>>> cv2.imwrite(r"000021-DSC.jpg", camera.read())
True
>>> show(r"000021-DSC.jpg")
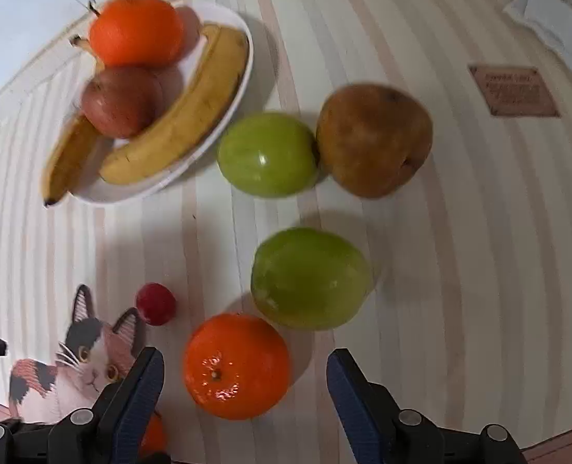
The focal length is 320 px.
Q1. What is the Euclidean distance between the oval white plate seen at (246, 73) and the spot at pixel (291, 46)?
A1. approx. 6.9 centimeters

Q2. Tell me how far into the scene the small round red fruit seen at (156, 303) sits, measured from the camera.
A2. approx. 20.2 centimeters

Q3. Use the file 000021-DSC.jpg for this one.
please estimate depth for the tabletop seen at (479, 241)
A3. approx. 17.9 centimeters

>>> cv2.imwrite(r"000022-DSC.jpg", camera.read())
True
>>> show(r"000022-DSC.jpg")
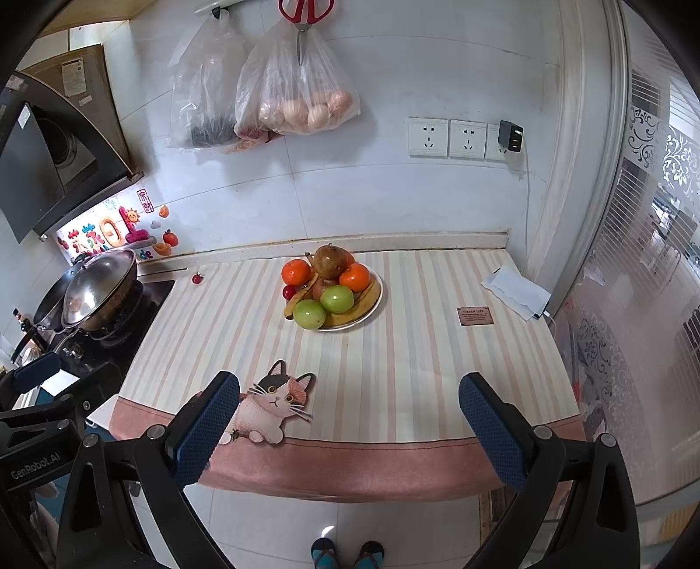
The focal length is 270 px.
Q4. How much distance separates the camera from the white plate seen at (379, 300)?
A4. approx. 54.4 centimeters

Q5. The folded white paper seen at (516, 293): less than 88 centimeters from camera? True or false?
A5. true

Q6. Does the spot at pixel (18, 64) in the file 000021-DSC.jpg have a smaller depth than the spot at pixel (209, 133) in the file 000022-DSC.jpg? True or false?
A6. true

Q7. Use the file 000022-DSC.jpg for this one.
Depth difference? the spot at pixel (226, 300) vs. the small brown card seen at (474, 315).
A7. approx. 11.7 centimeters

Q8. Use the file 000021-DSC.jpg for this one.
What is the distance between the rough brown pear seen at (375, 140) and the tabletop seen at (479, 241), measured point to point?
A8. approx. 9.7 centimeters

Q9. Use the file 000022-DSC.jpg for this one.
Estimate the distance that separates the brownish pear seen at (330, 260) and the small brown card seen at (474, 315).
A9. approx. 31.9 centimeters

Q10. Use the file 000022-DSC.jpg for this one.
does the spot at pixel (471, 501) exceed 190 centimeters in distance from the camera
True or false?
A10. false

